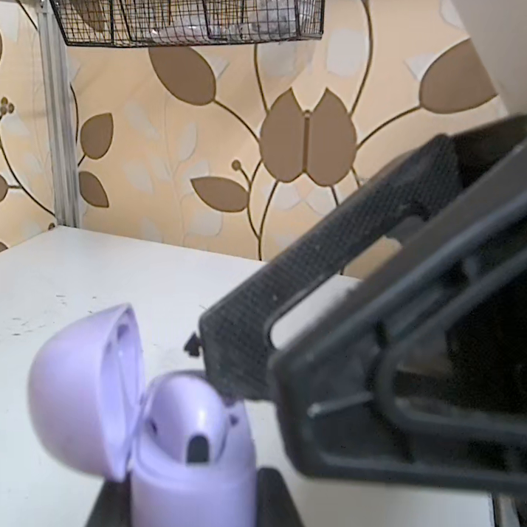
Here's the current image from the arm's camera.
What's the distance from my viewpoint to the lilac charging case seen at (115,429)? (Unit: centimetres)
around 8.1 centimetres
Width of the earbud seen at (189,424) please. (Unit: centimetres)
around 1.4 centimetres
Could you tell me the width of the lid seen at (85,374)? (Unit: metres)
around 0.020 metres
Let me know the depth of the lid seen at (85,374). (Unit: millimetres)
around 82 millimetres
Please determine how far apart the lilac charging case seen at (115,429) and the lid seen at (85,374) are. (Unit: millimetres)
around 10 millimetres
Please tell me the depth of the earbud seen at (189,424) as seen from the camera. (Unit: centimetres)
around 8.1 centimetres
